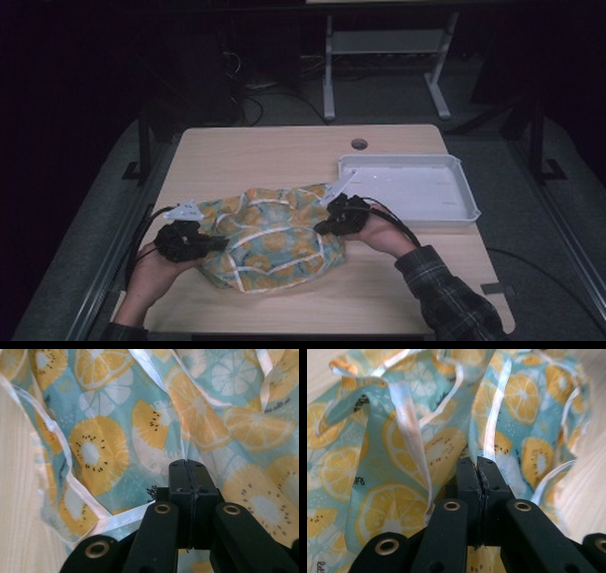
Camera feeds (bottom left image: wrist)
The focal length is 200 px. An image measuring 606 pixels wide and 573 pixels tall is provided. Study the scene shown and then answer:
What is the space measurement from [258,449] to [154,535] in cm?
11.0

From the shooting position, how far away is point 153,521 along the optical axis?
0.064 m

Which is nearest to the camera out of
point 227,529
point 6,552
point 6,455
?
point 227,529

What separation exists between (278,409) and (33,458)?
218 mm

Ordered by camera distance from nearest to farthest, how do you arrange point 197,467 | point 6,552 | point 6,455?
point 197,467, point 6,552, point 6,455

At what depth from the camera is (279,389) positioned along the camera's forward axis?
150mm

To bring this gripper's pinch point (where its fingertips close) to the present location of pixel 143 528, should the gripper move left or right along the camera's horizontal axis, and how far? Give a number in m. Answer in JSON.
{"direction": "left", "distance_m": 0.019}

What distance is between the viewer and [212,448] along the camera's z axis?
131 millimetres

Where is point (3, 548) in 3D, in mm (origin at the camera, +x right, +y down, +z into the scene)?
(-117, 70, 171)

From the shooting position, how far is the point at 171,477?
89 mm

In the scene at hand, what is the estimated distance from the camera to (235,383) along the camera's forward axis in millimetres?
182

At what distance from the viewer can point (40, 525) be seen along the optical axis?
0.173m

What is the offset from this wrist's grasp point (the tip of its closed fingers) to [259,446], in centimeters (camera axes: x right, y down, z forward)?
(5.9, -1.7, 2.4)

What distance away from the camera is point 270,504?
108mm

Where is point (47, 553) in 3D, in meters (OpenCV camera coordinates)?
(-0.079, 0.073, 0.164)

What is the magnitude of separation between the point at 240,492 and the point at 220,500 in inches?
1.67

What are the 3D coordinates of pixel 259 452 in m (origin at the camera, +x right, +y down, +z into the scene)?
(0.075, -0.006, 0.133)

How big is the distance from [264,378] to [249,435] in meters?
0.064

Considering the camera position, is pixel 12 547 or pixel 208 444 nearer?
pixel 208 444

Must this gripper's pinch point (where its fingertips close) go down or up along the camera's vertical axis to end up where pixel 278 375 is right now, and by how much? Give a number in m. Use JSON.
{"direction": "up", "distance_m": 0.072}

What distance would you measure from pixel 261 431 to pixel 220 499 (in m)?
0.087

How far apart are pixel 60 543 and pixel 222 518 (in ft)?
0.480

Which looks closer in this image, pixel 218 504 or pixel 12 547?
pixel 218 504

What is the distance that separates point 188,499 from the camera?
76mm

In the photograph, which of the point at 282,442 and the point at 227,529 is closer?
the point at 227,529

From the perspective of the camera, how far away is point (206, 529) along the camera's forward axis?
77 mm

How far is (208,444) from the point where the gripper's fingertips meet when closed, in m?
0.033
